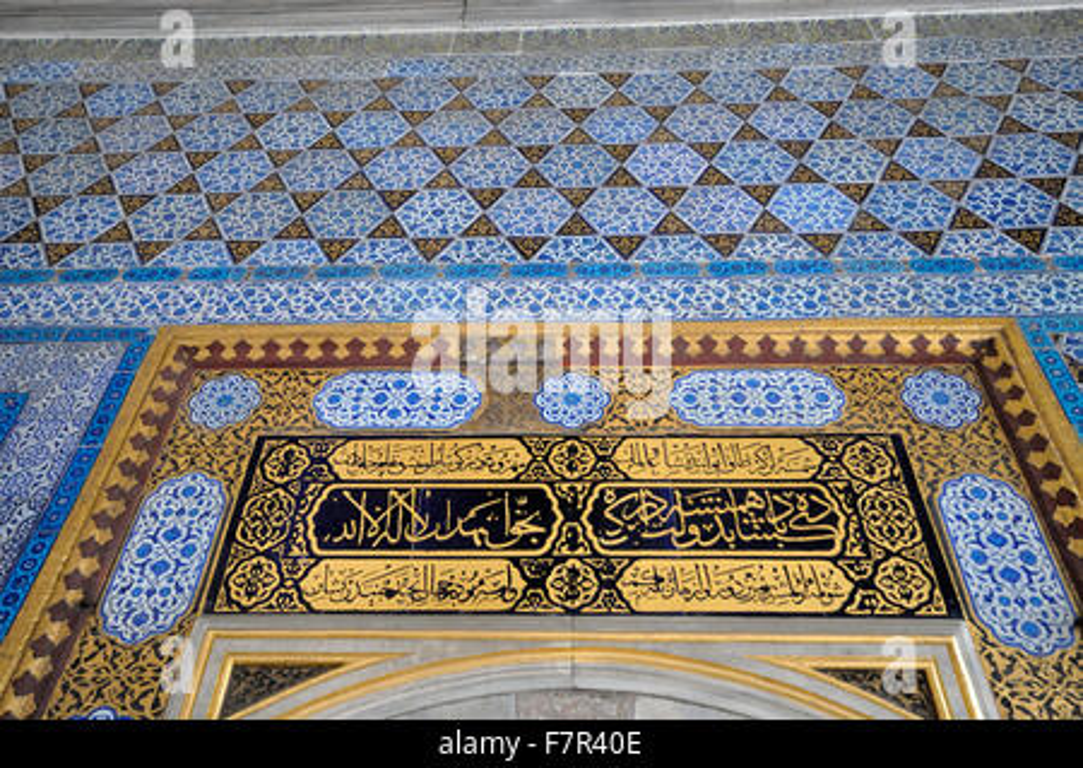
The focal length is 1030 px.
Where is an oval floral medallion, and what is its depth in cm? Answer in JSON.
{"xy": [756, 398], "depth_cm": 293.7}
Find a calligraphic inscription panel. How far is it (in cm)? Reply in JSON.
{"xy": [583, 528], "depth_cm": 268.7}
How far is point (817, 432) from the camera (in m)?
2.858
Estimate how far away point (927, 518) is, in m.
2.682
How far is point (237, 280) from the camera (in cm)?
328.0
